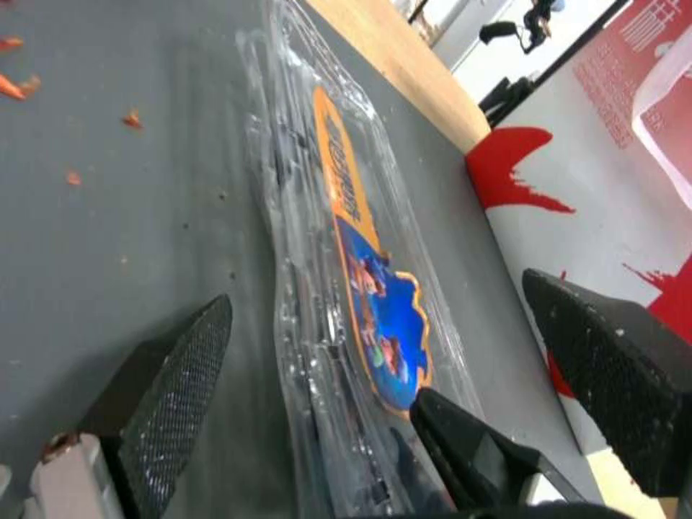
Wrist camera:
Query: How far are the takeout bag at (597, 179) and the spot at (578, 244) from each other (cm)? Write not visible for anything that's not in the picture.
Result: 5.1 centimetres
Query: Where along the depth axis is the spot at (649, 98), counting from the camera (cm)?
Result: 28.0 centimetres
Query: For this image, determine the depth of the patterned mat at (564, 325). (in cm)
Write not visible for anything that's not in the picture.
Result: not visible
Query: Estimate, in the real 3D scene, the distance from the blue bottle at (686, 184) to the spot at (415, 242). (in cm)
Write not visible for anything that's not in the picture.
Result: not visible
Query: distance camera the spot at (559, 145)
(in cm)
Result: 37.3 centimetres
